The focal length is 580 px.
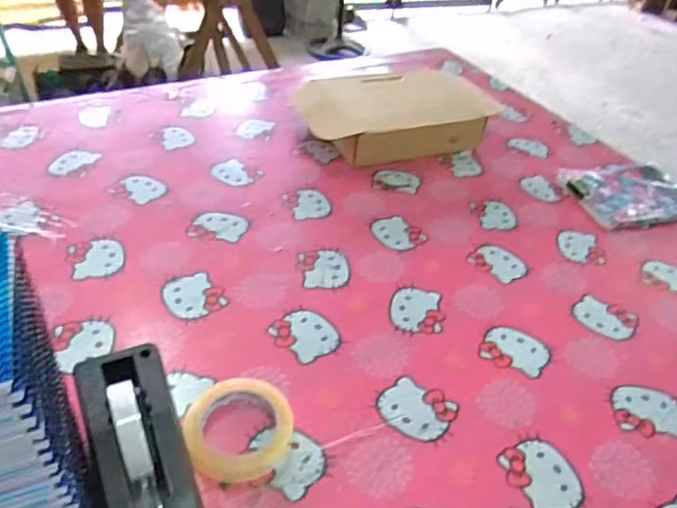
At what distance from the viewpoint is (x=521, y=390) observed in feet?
2.198

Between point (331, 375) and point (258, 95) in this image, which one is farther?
point (258, 95)

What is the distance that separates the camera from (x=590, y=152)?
115.3 cm

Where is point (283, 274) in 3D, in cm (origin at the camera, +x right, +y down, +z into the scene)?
(-7.4, 2.8, 78.2)

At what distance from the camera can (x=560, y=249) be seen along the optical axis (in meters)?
0.883

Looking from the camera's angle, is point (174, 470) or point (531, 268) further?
point (531, 268)

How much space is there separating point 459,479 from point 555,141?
2.700 feet

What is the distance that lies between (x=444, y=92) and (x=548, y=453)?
65.5 centimetres

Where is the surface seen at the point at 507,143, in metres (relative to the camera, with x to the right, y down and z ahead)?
(0.330, -0.217, 1.125)

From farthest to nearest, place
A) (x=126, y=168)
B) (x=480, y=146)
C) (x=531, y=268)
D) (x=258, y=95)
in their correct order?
1. (x=258, y=95)
2. (x=480, y=146)
3. (x=126, y=168)
4. (x=531, y=268)

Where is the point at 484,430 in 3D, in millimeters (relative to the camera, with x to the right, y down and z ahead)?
(158, 191, 625)

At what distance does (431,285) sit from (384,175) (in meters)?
0.268

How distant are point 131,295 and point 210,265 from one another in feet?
0.358

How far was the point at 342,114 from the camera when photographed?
100.4 cm

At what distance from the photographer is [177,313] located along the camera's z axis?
0.708m

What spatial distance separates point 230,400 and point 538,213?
1.985 feet

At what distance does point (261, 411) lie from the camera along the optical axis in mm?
609

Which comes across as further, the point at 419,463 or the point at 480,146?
the point at 480,146

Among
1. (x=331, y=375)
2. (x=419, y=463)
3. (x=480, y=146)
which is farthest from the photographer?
(x=480, y=146)

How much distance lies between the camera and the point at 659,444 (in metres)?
0.630

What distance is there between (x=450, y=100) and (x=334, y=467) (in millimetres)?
702

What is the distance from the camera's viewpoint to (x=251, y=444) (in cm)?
58.5

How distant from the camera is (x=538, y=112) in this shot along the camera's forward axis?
124.7cm
